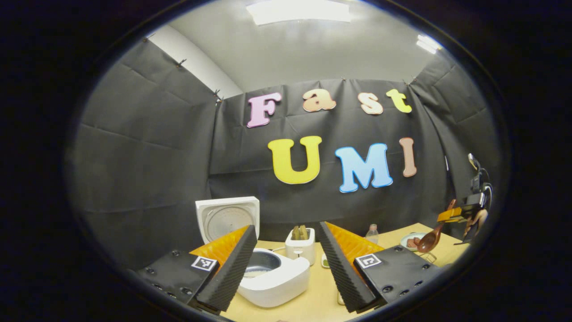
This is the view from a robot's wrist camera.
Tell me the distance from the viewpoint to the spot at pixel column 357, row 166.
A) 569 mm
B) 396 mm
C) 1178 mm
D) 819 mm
D
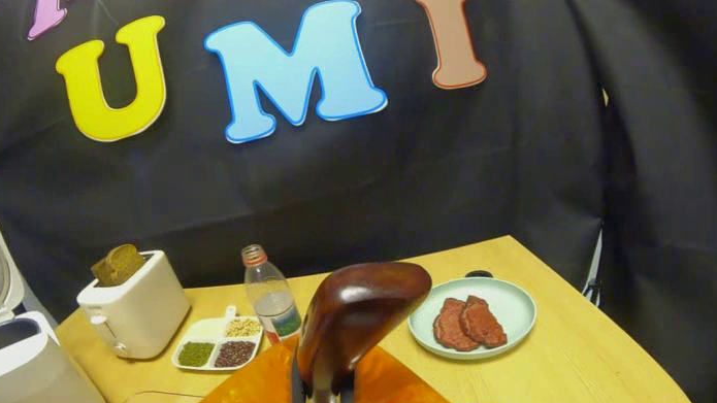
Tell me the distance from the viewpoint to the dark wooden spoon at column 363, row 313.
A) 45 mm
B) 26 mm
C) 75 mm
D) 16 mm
C
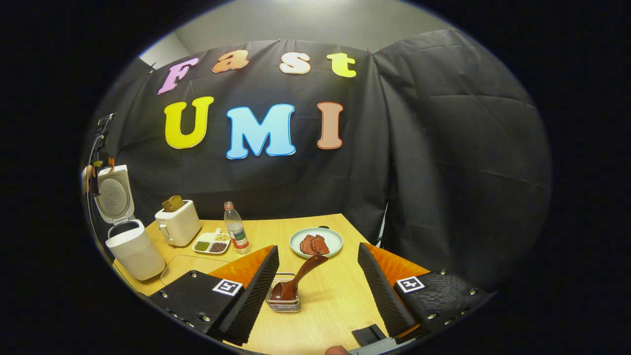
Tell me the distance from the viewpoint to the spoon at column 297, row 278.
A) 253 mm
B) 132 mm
A
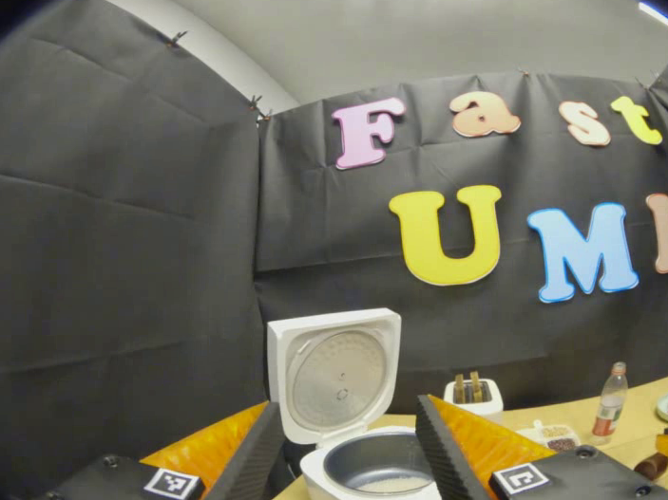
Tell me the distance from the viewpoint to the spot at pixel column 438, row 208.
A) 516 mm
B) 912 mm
B
